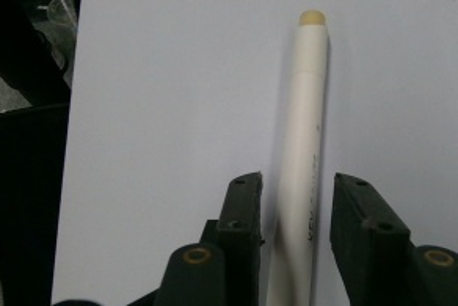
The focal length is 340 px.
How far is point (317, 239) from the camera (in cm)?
11.5
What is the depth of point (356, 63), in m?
0.13
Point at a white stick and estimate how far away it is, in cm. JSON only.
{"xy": [289, 281], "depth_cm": 10.1}
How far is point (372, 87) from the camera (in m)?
0.13
